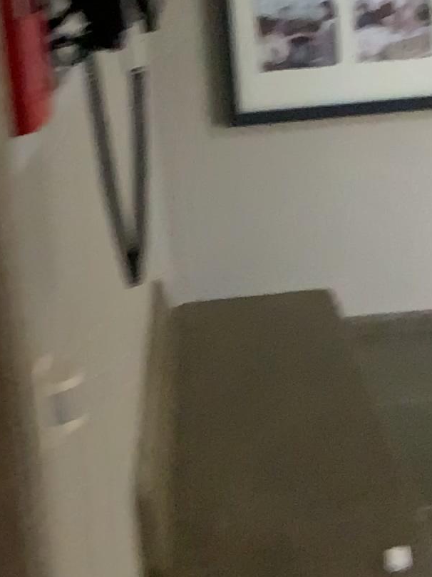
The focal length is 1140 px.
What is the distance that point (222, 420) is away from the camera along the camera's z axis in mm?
2673

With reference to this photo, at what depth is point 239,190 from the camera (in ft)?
14.2

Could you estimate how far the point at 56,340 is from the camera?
3.62 feet

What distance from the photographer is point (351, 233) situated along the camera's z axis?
173 inches

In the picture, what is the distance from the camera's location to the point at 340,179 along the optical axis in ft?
14.2

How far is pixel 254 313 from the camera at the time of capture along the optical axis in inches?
132

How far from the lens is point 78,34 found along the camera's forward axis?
1322mm

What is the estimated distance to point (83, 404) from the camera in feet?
4.67

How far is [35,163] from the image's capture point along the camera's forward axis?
3.21 feet
